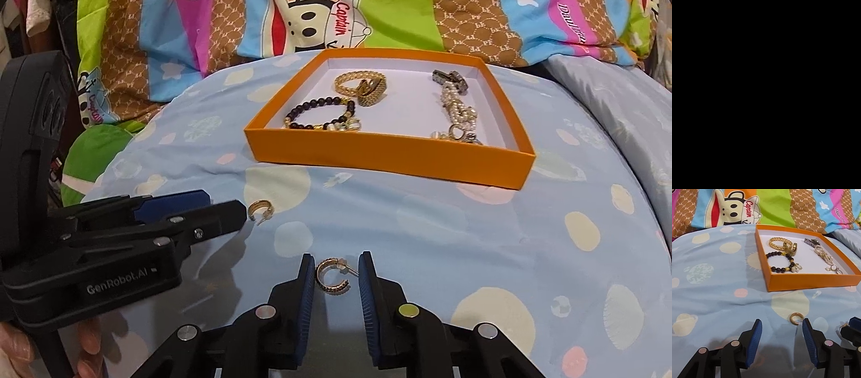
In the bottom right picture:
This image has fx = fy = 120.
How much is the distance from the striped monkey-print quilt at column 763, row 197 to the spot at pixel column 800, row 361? About 498 millimeters.
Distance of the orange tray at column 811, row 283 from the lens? About 162 millimeters.
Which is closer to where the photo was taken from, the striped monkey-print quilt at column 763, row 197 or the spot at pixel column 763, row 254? The spot at pixel column 763, row 254.
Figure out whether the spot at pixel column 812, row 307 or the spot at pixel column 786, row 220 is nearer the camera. The spot at pixel column 812, row 307.
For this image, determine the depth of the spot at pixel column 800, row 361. About 98 millimeters.
